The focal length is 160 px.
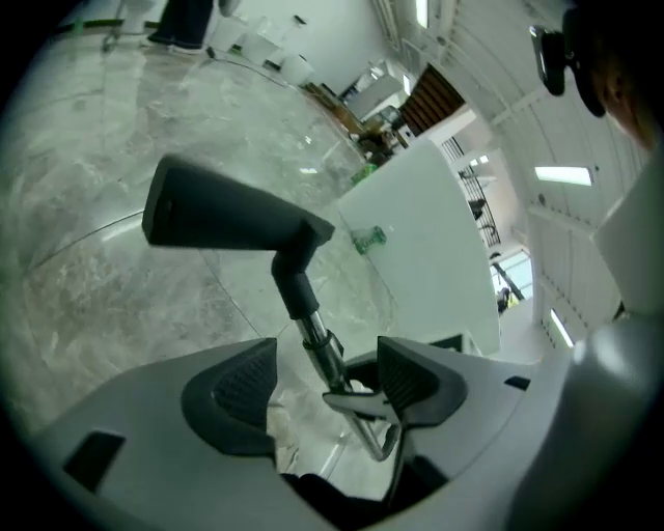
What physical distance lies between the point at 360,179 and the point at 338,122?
274.0cm

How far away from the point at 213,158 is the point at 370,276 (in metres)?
0.844

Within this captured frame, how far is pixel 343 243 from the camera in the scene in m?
0.745

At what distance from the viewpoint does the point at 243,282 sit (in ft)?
1.111

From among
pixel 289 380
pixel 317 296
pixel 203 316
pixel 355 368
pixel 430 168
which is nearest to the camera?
pixel 355 368

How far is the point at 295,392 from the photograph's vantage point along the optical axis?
1.038 feet

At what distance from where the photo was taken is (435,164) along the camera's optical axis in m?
0.553

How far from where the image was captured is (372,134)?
276.2cm

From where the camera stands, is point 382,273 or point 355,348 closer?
point 355,348

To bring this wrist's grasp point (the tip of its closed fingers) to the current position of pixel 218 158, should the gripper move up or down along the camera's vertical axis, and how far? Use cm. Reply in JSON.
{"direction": "up", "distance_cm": 39.5}

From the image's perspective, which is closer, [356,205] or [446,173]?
[446,173]

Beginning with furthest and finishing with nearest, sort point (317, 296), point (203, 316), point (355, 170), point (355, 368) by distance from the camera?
point (355, 170)
point (317, 296)
point (203, 316)
point (355, 368)

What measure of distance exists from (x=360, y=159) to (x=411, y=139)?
2.563m

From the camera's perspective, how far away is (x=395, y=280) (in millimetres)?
878

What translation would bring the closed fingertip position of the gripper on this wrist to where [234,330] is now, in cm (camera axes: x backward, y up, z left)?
(-17.5, -8.9, 21.2)

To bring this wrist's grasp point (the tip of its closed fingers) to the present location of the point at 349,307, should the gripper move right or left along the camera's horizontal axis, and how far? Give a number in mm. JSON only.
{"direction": "right", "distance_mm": 58}

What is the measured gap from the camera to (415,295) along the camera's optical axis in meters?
0.855

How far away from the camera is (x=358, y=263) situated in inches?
30.39

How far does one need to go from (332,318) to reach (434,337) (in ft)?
2.739

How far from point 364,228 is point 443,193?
1.389ft

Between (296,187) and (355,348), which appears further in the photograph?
(296,187)

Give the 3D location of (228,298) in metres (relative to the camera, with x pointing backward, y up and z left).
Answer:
(-0.301, -0.077, 0.224)

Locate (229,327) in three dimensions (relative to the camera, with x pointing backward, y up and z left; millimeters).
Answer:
(-280, -134, 213)

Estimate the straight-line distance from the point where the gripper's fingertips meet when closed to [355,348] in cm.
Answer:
49.6

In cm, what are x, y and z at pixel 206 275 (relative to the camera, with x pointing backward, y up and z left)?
(-28.2, -2.7, 26.5)

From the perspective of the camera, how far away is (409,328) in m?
0.947

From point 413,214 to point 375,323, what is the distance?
552 mm
